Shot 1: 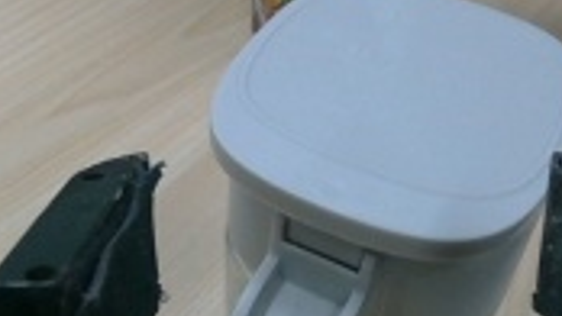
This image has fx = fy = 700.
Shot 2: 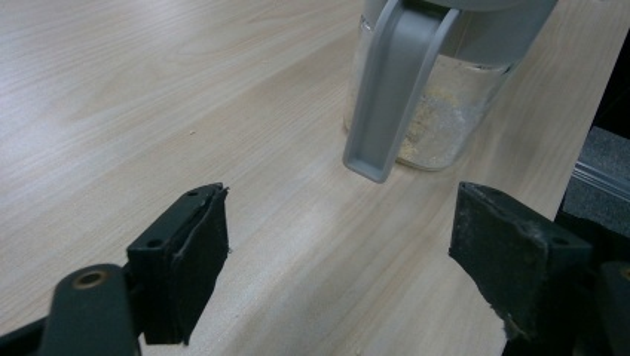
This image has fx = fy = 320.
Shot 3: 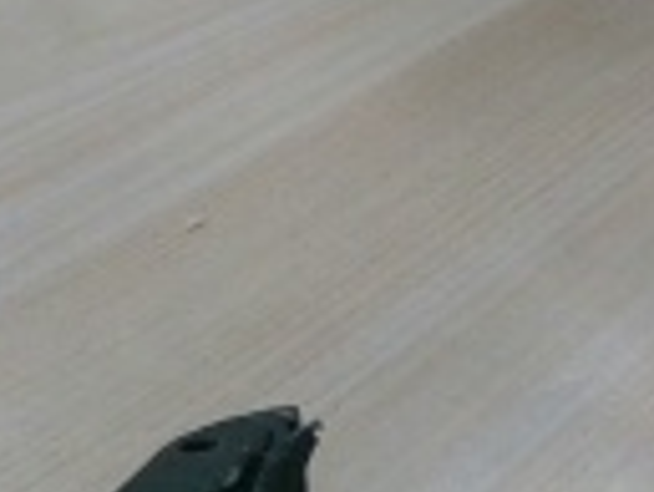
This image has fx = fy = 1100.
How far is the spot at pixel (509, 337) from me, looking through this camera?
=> 6.8 inches.
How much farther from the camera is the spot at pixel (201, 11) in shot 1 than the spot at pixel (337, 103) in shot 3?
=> 6.7 inches.
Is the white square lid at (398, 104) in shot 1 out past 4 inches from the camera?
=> Yep.
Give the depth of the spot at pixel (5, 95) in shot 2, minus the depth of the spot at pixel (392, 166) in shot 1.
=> 2.2 inches.
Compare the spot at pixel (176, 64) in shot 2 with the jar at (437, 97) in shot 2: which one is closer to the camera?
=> The jar at (437, 97) in shot 2.
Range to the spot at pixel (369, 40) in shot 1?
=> 6.6 inches.
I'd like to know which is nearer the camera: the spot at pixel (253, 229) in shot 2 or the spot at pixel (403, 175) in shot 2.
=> The spot at pixel (253, 229) in shot 2.
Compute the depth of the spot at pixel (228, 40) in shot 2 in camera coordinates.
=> 10.1 inches.
